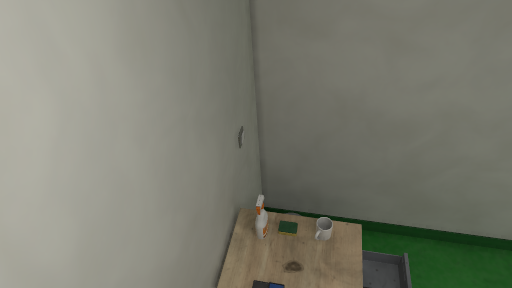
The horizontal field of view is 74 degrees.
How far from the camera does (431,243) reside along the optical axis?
2.646 m

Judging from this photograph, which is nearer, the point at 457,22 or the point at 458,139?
the point at 457,22

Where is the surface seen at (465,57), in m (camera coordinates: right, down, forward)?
(1.033, -0.426, 1.679)

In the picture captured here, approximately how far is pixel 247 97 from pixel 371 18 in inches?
29.06

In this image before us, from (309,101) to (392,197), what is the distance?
1011mm

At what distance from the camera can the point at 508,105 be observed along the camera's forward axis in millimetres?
1802

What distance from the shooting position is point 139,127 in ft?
2.636

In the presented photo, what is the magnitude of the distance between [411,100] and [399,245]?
1299mm

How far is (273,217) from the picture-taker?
5.998ft

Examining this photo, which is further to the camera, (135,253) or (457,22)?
(457,22)

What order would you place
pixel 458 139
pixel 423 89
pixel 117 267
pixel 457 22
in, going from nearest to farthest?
pixel 117 267 → pixel 457 22 → pixel 423 89 → pixel 458 139

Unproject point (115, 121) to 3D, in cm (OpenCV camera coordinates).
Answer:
(-29.2, -4.7, 70.8)

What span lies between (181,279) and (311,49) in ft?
4.228

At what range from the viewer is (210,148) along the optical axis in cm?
133.8

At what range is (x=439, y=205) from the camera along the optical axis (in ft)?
7.919

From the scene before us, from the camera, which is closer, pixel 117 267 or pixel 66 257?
pixel 66 257

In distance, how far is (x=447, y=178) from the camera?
2.230 m

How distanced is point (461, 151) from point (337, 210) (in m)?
0.989

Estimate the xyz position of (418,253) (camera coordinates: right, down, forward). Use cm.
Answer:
(123.6, 83.3, 259.1)

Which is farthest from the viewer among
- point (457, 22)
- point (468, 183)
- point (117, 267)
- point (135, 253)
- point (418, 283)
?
point (418, 283)

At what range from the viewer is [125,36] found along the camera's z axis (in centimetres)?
71.3

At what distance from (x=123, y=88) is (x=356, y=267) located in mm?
1347

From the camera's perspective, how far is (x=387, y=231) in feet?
8.906
